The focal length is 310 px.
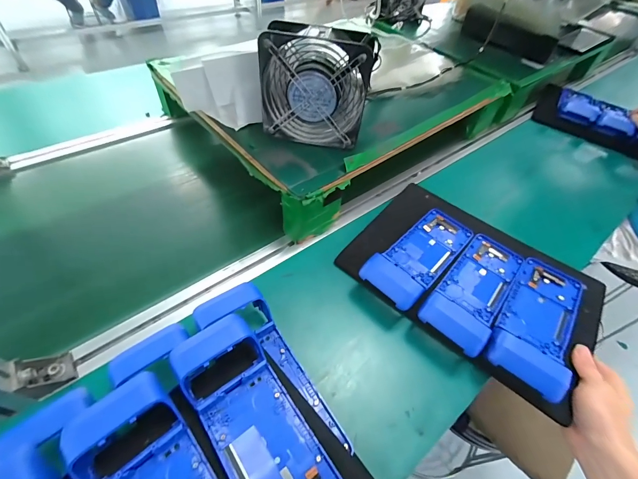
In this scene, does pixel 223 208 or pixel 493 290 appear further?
pixel 223 208

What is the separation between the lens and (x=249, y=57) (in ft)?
1.456

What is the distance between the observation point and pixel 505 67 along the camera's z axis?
2.735ft

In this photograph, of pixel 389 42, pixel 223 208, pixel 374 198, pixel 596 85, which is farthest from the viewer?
pixel 596 85

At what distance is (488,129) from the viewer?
764 mm

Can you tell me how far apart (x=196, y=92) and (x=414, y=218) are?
407 mm

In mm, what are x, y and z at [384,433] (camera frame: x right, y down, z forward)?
(74, 219, 349)

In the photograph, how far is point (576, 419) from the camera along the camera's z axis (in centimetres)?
35.7

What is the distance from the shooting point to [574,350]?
15.77 inches

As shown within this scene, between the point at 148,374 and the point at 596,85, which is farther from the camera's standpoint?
the point at 596,85

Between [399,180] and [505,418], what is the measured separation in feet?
1.585

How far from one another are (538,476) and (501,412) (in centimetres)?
9.8

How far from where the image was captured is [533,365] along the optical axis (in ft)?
1.119

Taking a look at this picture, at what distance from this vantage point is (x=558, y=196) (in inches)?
26.98

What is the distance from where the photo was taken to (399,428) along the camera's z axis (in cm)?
35.1

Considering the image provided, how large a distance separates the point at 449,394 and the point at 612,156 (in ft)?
2.553

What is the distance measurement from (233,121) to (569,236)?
672 millimetres

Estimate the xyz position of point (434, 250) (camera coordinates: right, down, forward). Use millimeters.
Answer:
(186, 18, 497)

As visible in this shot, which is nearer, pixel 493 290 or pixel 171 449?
pixel 171 449

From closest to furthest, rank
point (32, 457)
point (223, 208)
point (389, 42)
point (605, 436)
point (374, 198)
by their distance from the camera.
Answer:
point (32, 457) → point (605, 436) → point (374, 198) → point (223, 208) → point (389, 42)

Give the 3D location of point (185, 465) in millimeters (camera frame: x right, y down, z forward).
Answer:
(-122, 207, 282)

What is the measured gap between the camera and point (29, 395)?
1.072 ft

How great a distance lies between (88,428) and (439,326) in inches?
14.41
